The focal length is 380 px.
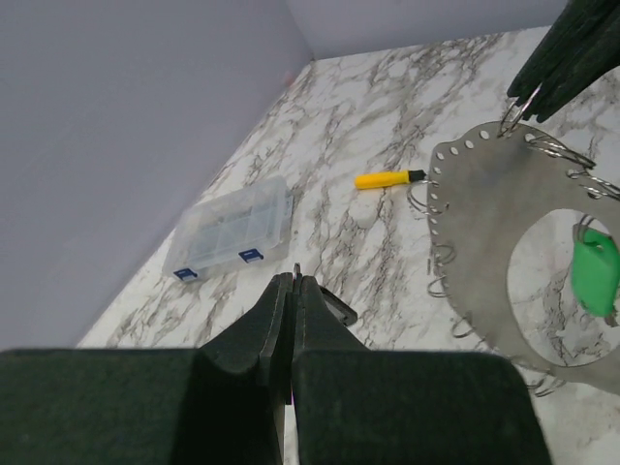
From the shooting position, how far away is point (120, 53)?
604 millimetres

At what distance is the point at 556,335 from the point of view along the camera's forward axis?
32.3 cm

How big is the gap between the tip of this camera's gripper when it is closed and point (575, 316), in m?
0.298

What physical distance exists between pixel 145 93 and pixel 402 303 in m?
0.552

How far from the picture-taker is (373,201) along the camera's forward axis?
0.521m

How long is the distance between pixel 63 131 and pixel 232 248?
0.321 meters

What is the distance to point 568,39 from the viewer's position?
11.6 cm

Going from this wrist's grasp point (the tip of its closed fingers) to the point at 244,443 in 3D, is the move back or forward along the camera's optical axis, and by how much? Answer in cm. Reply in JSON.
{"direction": "back", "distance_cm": 9.3}

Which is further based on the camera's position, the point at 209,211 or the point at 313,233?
the point at 209,211

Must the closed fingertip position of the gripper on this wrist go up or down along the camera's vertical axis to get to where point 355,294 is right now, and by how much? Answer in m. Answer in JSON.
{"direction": "down", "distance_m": 0.048}

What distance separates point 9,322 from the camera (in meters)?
0.563

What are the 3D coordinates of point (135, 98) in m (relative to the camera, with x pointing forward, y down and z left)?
(0.636, -0.235, 0.301)

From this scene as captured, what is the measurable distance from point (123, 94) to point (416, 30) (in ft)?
1.795

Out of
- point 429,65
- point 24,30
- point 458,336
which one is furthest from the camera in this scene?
point 429,65

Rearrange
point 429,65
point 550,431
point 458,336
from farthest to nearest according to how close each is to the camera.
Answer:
point 429,65, point 458,336, point 550,431

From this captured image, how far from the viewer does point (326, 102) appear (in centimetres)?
74.5

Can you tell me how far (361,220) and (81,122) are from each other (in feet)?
1.503

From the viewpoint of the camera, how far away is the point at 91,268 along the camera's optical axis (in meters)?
0.638

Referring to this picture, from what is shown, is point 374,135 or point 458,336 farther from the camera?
point 374,135

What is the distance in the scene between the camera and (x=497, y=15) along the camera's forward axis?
0.627 meters

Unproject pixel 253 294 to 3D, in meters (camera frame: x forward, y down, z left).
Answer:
(0.518, 0.077, 0.082)

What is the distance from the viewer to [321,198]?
577mm

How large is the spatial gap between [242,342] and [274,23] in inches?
34.91

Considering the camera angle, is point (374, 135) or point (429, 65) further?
point (429, 65)

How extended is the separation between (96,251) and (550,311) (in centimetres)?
65.4

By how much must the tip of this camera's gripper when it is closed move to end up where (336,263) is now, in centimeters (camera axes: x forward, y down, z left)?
(33.5, 1.5, -3.7)

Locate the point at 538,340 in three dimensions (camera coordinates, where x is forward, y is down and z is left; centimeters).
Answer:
(32.7, 9.0, -19.6)
